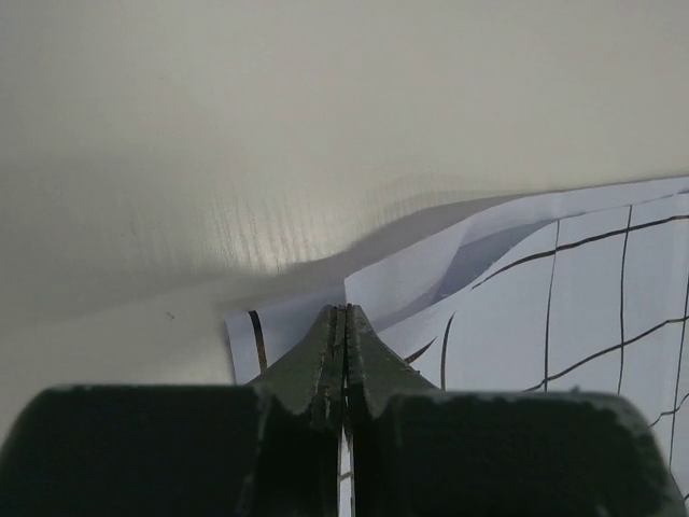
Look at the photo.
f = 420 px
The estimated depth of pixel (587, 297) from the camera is 0.27 m.
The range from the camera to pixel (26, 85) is 0.12 m.
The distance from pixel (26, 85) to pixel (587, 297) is 0.30 m.
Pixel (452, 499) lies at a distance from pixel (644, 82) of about 0.33 m.
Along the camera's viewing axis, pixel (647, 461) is 0.03 m out.
